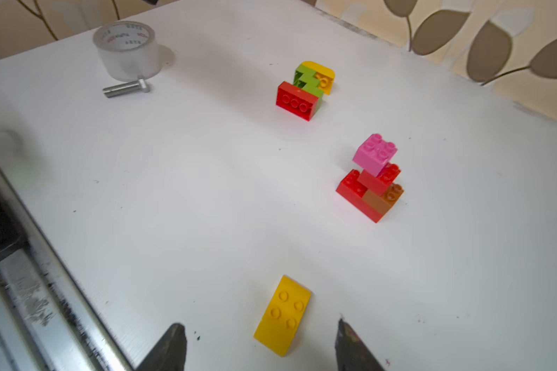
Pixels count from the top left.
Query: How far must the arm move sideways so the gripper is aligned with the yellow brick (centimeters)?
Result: Right by 2.2 centimeters.
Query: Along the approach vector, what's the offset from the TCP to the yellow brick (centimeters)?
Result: 9.4 centimeters.
